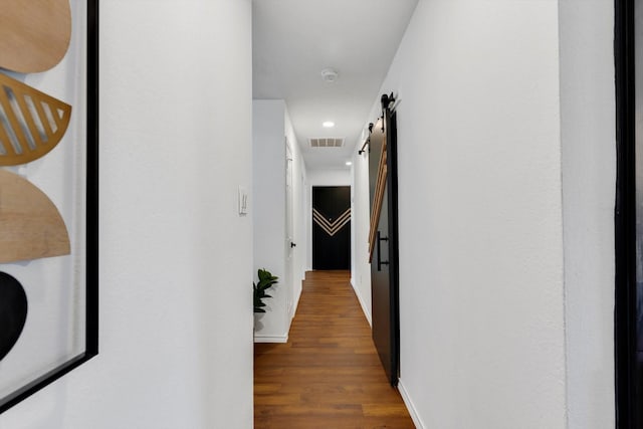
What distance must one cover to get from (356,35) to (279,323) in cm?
262

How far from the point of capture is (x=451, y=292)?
1462 mm

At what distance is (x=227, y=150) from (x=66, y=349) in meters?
0.98

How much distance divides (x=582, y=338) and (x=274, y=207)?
2.84 m

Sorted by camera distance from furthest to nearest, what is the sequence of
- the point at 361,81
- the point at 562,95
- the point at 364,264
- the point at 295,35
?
the point at 364,264 → the point at 361,81 → the point at 295,35 → the point at 562,95

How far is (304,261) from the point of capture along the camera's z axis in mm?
7367

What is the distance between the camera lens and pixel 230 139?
1449 millimetres

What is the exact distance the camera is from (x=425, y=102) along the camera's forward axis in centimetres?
180

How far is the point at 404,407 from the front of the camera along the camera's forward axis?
2.22 meters

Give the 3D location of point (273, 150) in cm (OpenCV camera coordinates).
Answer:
(-48, -65, 338)

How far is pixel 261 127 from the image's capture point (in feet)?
11.2

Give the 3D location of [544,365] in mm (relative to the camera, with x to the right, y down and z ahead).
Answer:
(570, 386, 862)

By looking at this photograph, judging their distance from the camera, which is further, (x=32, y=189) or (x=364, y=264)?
(x=364, y=264)

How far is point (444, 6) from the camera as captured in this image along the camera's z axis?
1497 mm

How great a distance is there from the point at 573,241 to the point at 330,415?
73.9 inches

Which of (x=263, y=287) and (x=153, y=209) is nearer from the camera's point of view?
(x=153, y=209)

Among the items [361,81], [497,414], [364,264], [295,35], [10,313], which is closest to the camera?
[10,313]

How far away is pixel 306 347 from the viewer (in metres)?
3.22

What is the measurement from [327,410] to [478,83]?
2.06 meters

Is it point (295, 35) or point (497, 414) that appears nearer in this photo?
point (497, 414)

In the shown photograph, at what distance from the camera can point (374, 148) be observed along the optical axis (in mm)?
3152

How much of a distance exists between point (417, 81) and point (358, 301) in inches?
145

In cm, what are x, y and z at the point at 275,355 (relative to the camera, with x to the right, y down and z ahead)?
(-41, 127, 304)
